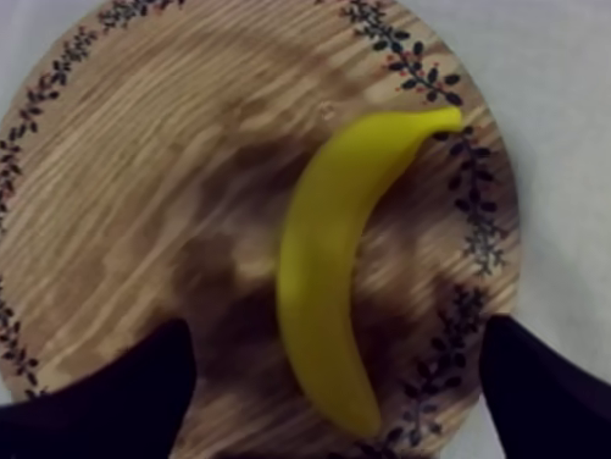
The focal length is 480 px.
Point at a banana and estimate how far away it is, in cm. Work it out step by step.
Pixel: (325, 275)
Edge pixels: (311, 400), (390, 112)
Apparent size = √((390 − 311)² + (400 − 112)²) = 299 px
True size ≈ 12.5 cm
Depth = focal length × true size ÷ apparent size = 480 × 12.5 ÷ 299 = 20.1 cm
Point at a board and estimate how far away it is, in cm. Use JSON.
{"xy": [128, 183], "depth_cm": 22.1}
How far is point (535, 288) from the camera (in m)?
0.21
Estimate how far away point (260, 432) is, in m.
0.21
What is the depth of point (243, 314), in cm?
21.4
